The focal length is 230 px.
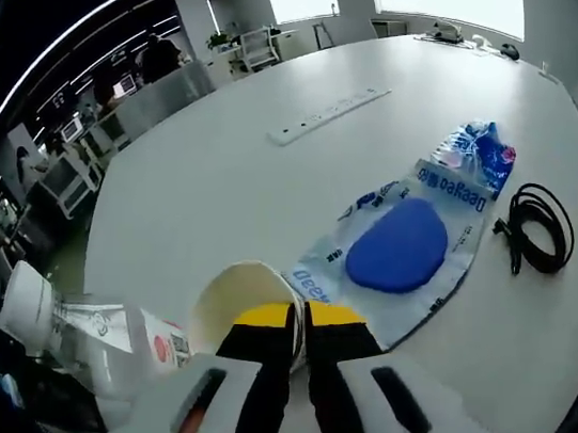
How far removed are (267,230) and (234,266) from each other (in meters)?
0.125

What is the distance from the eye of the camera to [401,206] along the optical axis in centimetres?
20.9

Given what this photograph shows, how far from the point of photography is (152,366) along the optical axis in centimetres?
7.1

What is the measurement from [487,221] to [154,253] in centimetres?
41.4

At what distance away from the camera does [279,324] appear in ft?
0.306

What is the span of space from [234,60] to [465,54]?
3.156m

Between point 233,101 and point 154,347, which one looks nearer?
point 154,347

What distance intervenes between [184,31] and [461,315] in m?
6.373

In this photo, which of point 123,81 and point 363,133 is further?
point 123,81

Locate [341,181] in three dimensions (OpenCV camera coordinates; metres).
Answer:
(0.063, -0.042, 0.266)

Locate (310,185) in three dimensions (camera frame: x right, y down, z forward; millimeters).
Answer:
(26, -39, 276)

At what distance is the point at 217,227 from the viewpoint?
0.271 metres

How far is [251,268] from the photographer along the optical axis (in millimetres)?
121

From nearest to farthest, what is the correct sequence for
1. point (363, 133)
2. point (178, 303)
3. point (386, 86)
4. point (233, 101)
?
point (178, 303) < point (363, 133) < point (386, 86) < point (233, 101)

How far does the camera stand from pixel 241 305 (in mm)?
128

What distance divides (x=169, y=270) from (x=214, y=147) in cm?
26.3

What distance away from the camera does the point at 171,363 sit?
8.2cm

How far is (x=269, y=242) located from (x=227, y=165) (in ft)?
0.595

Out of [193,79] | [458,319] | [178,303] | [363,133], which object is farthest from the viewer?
[193,79]

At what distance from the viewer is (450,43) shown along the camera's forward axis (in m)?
0.779

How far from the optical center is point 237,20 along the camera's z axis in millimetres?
3897

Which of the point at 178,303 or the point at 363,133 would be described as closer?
the point at 178,303

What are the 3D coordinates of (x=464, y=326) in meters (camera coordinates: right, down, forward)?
(0.141, 0.094, 0.126)
